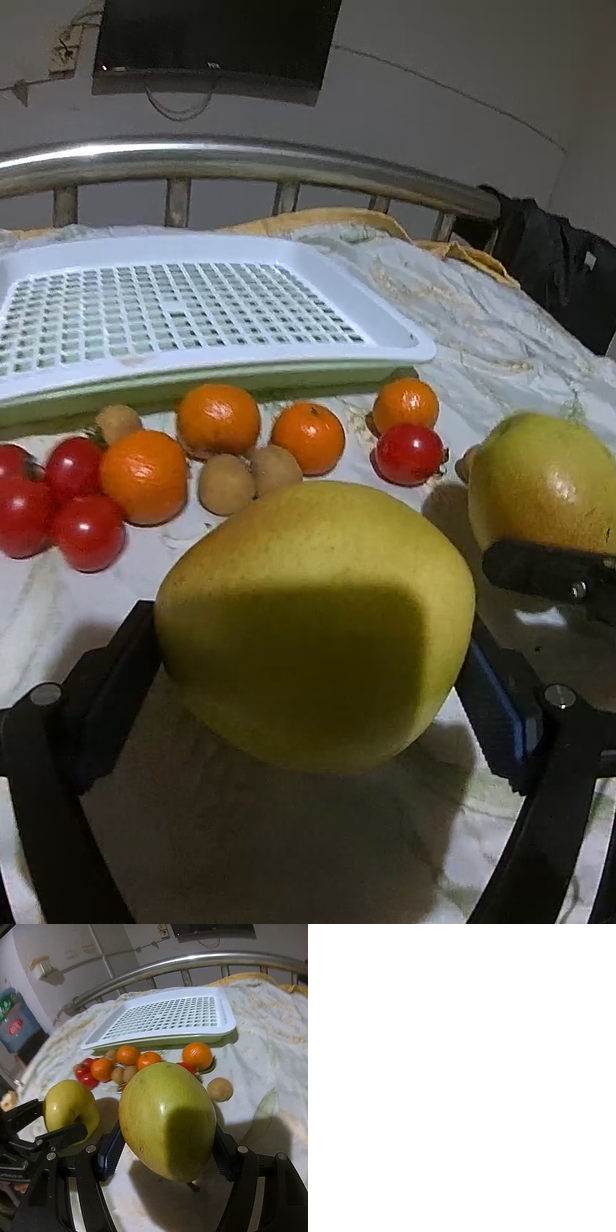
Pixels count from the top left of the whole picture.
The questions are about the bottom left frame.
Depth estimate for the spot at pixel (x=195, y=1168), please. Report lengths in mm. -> Approximately 70 millimeters.
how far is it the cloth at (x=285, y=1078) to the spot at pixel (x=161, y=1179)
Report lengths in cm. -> Approximately 18.1 centimeters.
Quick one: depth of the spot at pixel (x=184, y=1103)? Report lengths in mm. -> Approximately 75 millimeters.
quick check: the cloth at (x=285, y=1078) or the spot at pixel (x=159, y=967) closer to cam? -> The cloth at (x=285, y=1078).
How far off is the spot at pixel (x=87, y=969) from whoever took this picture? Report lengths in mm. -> Approximately 738 millimeters.
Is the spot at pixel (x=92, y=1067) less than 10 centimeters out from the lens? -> No.
